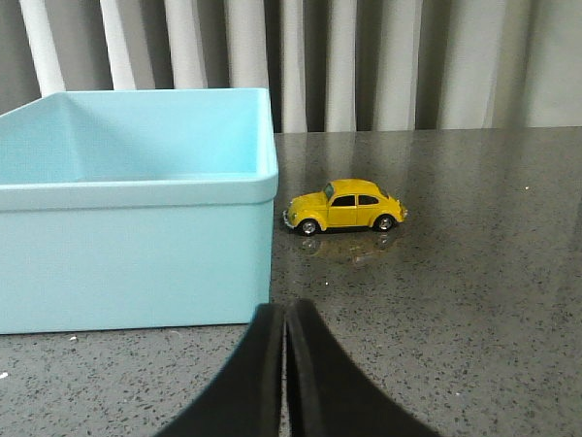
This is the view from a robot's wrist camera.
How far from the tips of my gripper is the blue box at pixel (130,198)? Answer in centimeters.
~17.0 cm
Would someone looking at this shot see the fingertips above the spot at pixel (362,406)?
yes
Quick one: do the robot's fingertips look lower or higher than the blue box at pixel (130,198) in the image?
lower
